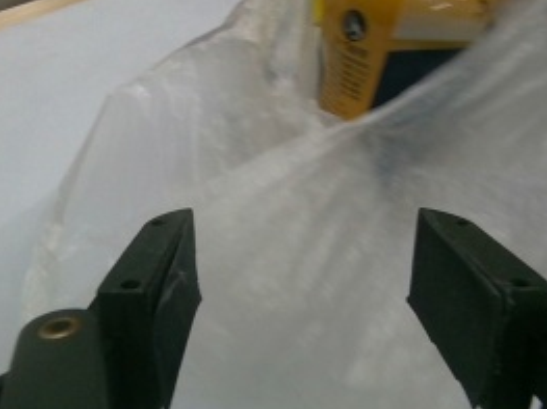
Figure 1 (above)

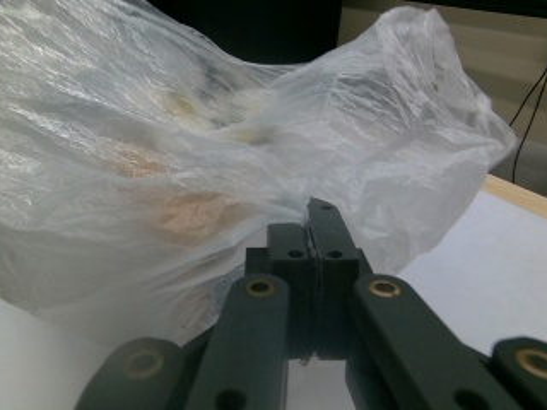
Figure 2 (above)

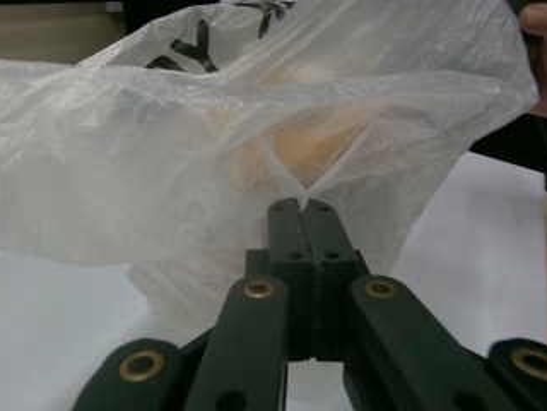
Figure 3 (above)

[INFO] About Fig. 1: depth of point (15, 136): 26.8 cm
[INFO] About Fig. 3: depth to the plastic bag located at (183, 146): 14.8 cm
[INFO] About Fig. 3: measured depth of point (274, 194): 14.1 cm
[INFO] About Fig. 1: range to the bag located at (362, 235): 23.7 cm
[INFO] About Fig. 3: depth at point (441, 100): 15.3 cm
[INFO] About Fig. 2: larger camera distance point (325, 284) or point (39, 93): Point (39, 93)
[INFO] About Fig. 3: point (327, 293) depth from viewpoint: 8.0 cm
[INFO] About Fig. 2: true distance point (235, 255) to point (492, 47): 148.9 cm
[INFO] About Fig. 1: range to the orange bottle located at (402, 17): 14.6 cm
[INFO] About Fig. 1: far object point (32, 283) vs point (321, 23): Point (32, 283)
